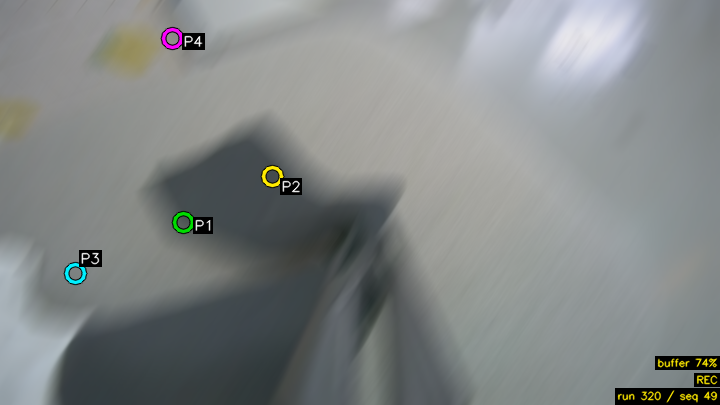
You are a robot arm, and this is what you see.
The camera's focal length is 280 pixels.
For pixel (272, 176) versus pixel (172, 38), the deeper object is pixel (172, 38).
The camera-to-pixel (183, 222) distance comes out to 20cm.
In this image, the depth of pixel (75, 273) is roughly 19cm.
